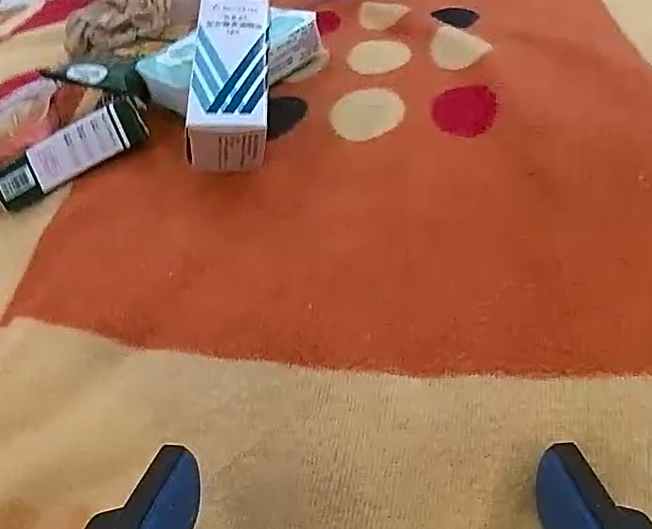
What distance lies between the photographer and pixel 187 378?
5.98 inches

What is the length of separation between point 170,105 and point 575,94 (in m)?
0.175

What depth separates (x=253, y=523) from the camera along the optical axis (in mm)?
119

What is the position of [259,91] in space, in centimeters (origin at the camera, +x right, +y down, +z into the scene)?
(-2.4, -6.3, 20.2)

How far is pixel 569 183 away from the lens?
17.2 cm

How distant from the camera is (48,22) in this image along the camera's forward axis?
1.636 ft

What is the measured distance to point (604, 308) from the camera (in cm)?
13.6

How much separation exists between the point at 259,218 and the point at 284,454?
0.089 metres

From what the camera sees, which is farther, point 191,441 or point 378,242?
point 378,242

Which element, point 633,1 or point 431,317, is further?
point 633,1

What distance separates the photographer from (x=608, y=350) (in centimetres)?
12.8

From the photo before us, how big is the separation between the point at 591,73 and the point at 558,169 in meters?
0.073

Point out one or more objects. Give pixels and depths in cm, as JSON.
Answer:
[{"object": "green box", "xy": [69, 154], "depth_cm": 23.6}]

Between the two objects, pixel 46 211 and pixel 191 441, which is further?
pixel 46 211

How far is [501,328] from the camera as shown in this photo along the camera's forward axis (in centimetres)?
14.1

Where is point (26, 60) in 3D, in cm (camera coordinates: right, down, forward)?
(-25.1, -17.4, 41.7)

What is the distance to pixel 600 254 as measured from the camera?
0.149m

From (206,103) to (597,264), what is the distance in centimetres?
13.9
